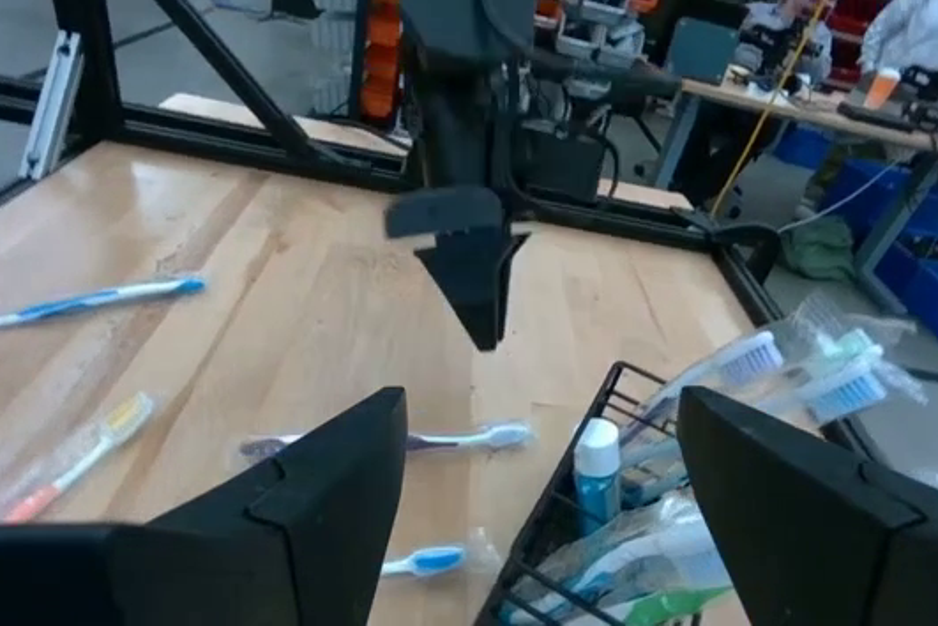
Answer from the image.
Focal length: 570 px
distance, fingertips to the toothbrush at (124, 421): 0.321 meters
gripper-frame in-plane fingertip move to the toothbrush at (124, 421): 0.225 meters left; 0.123 meters down
